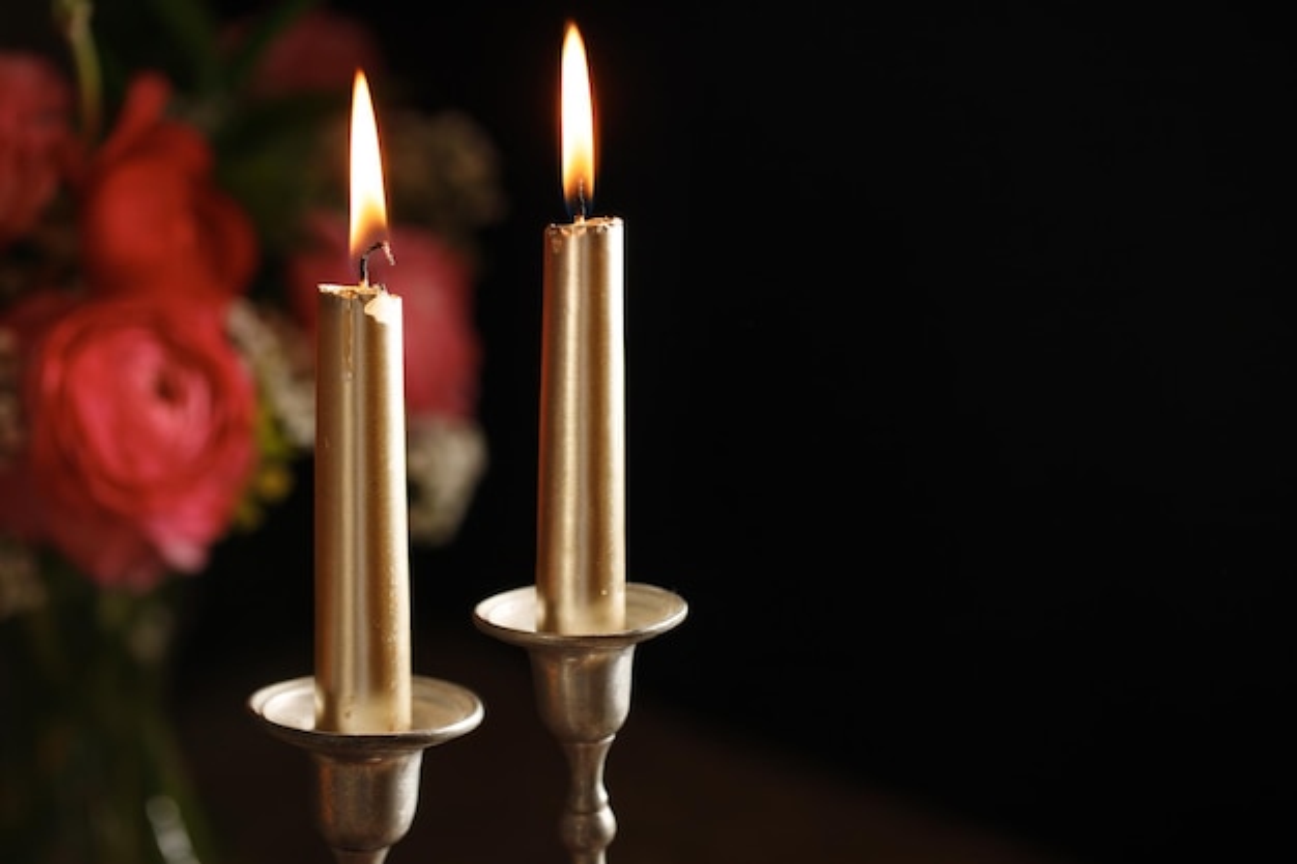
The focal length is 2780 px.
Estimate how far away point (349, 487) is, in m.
0.62
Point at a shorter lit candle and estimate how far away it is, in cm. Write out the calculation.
Pixel: (359, 477)
Opposite edges: (359, 73), (359, 732)
Size in pixels = 732 - 73 = 659 px
Actual size ≈ 14.8 cm
Depth = focal length × actual size / size in pixels = 2780 × 14.8 / 659 = 62.4 cm
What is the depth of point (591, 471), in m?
0.68
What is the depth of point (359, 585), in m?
0.63
